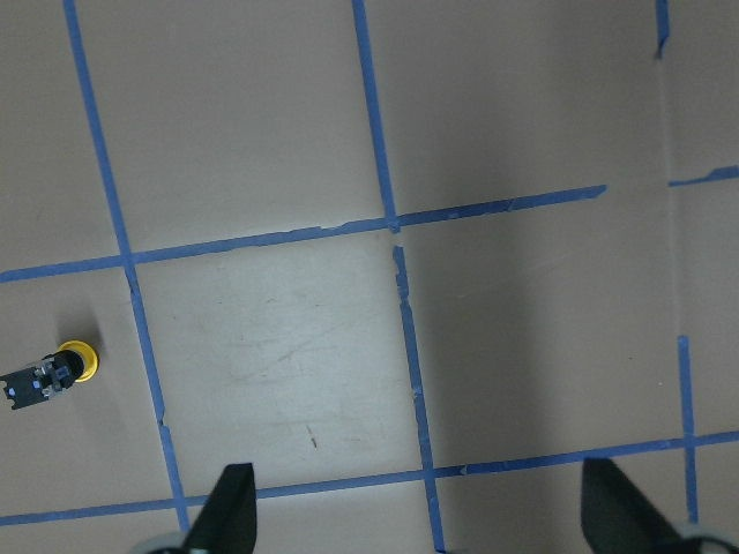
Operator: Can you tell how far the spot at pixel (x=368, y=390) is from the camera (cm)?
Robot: 49.6 centimeters
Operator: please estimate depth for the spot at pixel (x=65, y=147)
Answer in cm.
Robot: 46.2 centimeters
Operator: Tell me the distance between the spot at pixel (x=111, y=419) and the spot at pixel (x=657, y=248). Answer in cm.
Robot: 52.0 centimeters
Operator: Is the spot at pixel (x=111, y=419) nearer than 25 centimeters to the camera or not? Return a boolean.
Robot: false
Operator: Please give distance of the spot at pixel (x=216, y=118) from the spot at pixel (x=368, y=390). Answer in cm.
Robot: 27.3 centimeters
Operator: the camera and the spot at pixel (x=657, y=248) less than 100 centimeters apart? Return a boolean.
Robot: true
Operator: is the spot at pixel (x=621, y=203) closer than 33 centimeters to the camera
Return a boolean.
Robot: false
